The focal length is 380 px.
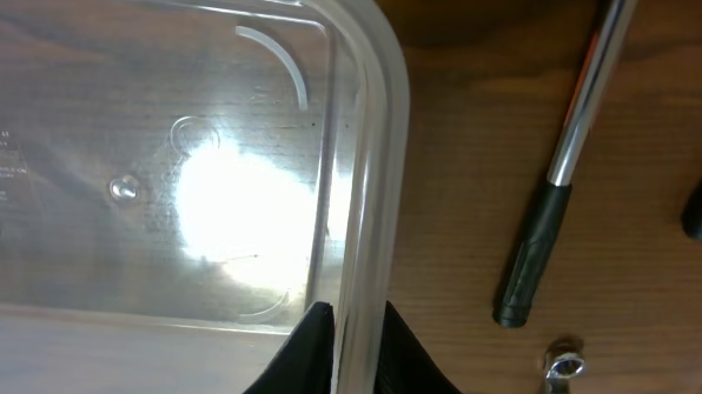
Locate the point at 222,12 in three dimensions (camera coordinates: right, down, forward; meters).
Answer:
(-0.046, -0.066, 0.135)

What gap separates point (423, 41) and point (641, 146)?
0.10m

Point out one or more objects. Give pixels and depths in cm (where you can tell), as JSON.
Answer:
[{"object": "container", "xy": [372, 158]}, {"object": "table", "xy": [467, 158], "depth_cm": 16.3}]

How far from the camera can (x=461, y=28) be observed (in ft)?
0.46

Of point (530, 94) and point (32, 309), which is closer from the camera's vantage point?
point (530, 94)

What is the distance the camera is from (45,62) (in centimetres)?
14.2

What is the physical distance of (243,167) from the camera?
0.532 ft

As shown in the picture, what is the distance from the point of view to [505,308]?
0.626 ft

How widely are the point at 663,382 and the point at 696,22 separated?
0.21m

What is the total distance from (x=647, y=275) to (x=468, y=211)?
0.10m

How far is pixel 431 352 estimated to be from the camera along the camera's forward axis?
0.713 feet

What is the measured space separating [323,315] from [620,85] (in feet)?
0.49

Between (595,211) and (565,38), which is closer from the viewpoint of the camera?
(565,38)

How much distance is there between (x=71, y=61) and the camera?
14.2cm

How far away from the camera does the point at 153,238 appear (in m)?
0.18

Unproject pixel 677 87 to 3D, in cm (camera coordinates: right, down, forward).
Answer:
(12.9, -4.3, 15.1)

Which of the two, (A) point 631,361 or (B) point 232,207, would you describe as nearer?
(B) point 232,207

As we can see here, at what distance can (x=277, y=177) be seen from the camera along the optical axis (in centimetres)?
16.4
